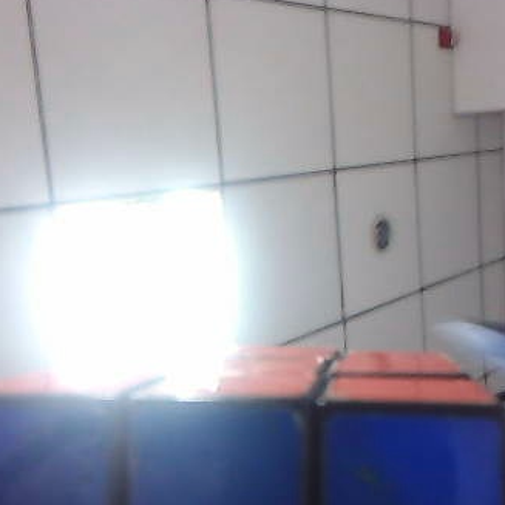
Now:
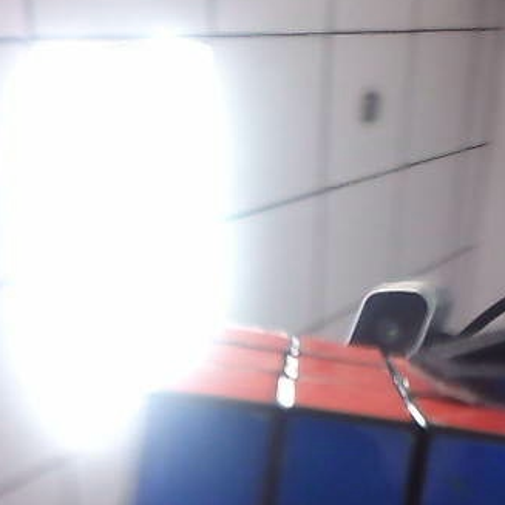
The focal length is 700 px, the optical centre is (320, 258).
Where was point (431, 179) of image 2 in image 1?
[451, 299]
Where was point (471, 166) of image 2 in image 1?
[490, 282]
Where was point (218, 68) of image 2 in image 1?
[230, 213]
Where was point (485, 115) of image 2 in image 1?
[497, 231]
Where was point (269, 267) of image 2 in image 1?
hidden
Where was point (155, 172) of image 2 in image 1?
[174, 317]
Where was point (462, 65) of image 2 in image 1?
[467, 187]
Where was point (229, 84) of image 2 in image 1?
[241, 227]
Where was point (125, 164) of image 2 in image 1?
[146, 312]
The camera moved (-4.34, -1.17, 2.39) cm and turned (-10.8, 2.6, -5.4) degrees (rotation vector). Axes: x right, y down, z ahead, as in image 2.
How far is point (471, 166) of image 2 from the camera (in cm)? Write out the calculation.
Same point in image 1: (490, 282)
Lens distortion: small
Corrected for the turn = (490, 282) rotated by (10.8, -2.6, 5.4) degrees = (461, 164)
Shift in x = 461 - 471 = -10 px
Pixels from centre = 461 - 320 = 141 px
Depth = (focal length * move right - pixels from centre * move ahead) / shift = (700 * (-4.34) - 141 * 2.39) / (-10) = (-3038 - 336.99) / (-10) = -3374.99 / (-10) = 337.5 cm
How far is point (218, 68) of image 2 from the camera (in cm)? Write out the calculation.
Same point in image 1: (230, 213)
Lens distortion: small
Corrected for the turn = (230, 213) rotated by (10.8, -2.6, 5.4) degrees = (205, 66)
Shift in x = 205 - 218 = -13 px
Pixels from centre = 205 - 320 = -115 px
Depth = (focal length * move right - pixels from centre * move ahead) / shift = (700 * (-4.34) - (-115) * 2.39) / (-13) = (-3038 - (-274.85)) / (-13) = -2763.15 / (-13) = 212.6 cm
